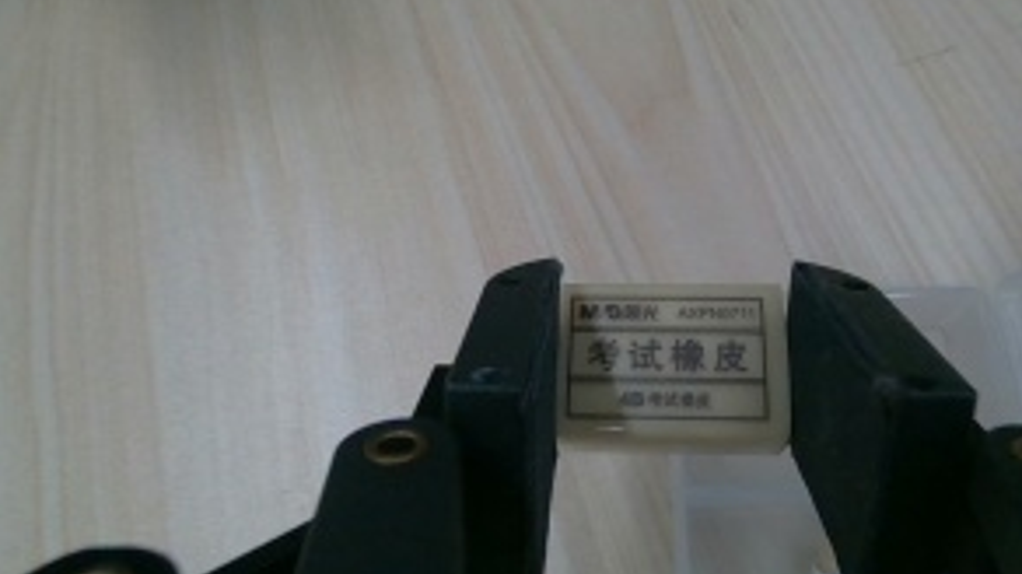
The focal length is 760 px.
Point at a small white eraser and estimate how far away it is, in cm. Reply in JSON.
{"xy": [673, 355], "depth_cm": 8.9}
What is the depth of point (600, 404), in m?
0.090
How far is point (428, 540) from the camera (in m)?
0.057
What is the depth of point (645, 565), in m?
0.163
